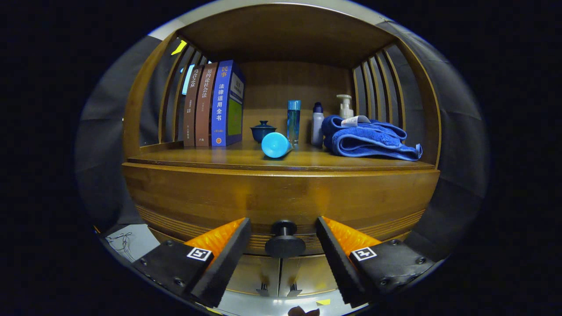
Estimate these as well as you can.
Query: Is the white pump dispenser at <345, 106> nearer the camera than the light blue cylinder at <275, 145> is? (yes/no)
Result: no
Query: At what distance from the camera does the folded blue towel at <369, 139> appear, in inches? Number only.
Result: 7.5
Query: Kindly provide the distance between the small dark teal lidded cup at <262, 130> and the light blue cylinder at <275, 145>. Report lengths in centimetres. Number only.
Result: 21.3
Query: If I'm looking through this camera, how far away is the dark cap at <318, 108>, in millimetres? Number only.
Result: 369
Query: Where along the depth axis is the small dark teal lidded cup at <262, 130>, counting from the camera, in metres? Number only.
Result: 0.364
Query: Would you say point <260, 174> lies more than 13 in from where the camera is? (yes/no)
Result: no
